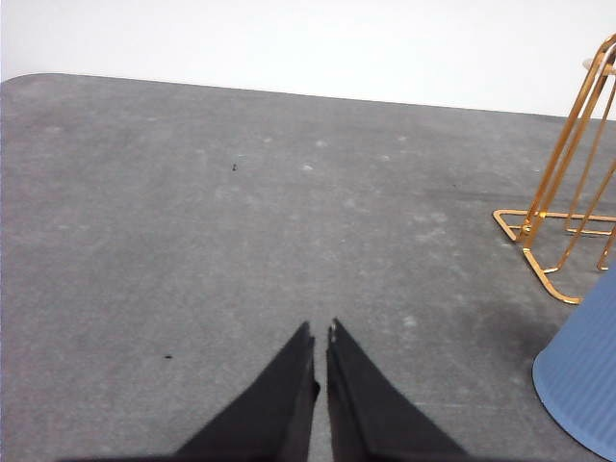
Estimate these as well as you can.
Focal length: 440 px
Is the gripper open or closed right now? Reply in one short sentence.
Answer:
The gripper is nearly closed, with only a narrow gap between its fingertips.
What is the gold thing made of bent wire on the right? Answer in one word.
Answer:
Rack
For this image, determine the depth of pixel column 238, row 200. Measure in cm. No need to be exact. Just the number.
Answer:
41
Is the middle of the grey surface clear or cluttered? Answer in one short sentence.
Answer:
The middle of the grey surface is clear apart from a few tiny dark specks.
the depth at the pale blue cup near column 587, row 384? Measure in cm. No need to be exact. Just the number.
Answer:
23
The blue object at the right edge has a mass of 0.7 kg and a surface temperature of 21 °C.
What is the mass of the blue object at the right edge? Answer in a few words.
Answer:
0.7 kg
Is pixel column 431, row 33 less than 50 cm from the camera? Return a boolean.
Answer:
false
